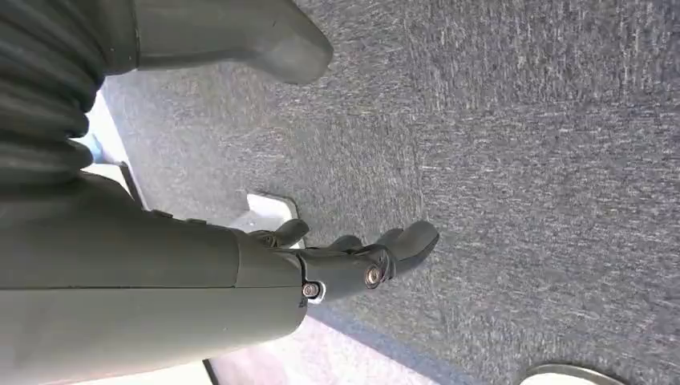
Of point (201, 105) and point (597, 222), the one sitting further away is point (201, 105).
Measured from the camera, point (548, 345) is 68.3 cm away.
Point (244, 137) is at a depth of 108.6 cm.
